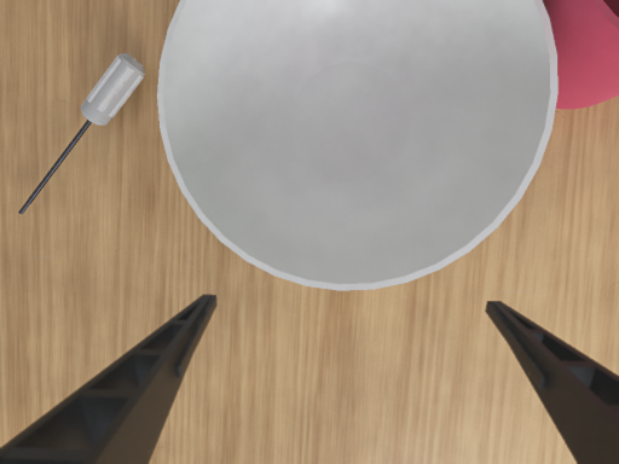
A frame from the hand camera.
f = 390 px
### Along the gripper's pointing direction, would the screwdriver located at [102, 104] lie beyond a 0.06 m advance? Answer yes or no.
yes

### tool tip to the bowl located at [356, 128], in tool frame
0.010 m to the right, 0.045 m up, 0.129 m forward

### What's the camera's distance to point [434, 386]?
0.249 m

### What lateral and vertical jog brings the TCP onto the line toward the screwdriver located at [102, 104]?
0.147 m to the left, 0.058 m up

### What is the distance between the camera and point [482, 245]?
0.239 m

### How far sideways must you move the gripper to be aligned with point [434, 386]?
0.062 m to the right

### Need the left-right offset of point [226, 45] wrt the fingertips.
0.063 m to the left

